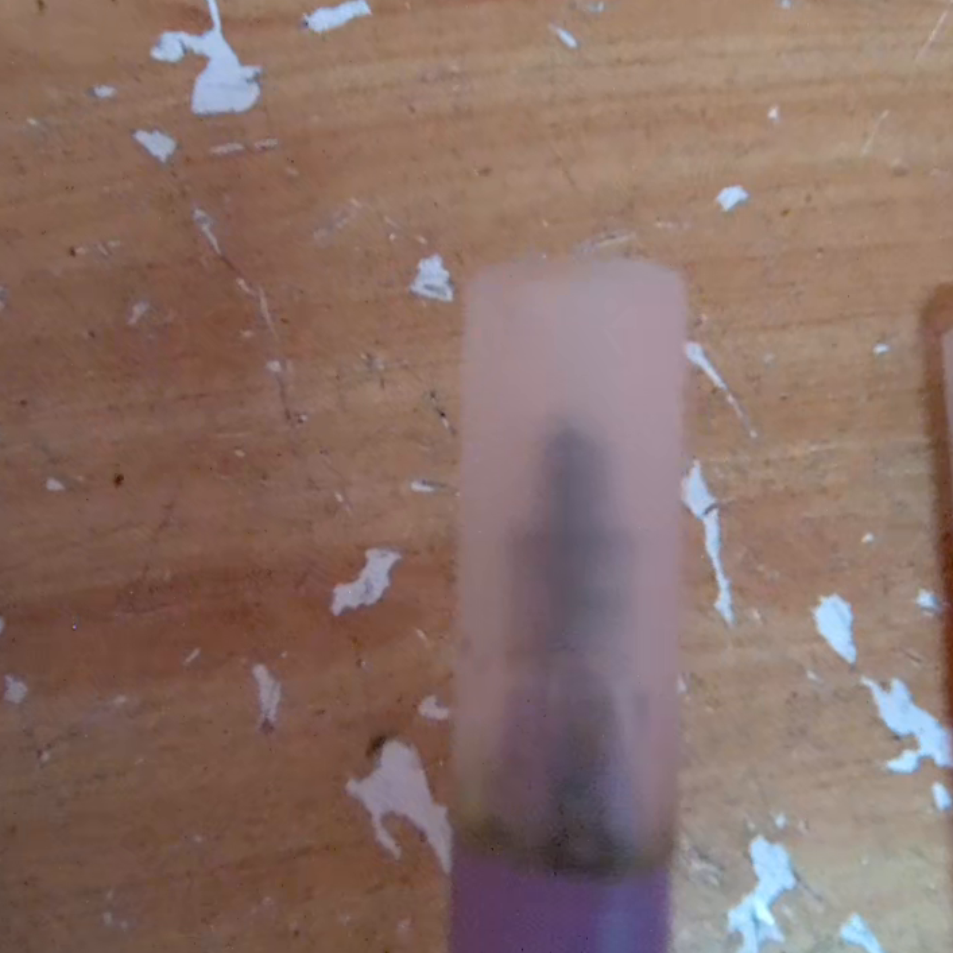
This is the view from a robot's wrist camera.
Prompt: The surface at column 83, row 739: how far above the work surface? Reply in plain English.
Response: It's 0.0 cm up.

